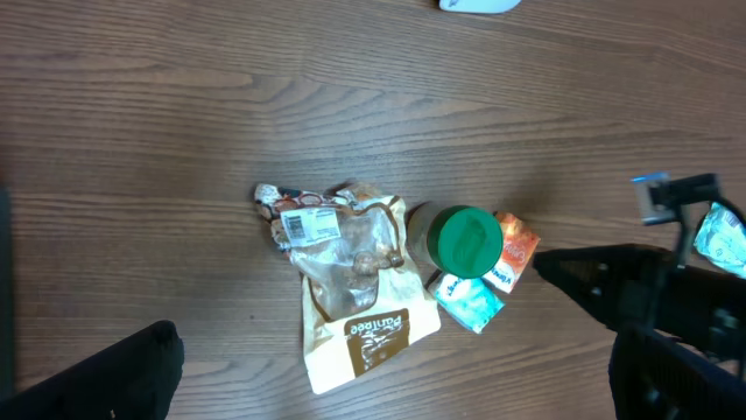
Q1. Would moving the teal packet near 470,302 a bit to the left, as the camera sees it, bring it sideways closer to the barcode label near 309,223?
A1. yes

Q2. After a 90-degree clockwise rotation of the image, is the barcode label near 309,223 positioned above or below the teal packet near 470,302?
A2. above

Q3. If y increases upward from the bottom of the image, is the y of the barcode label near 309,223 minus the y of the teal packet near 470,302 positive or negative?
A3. positive

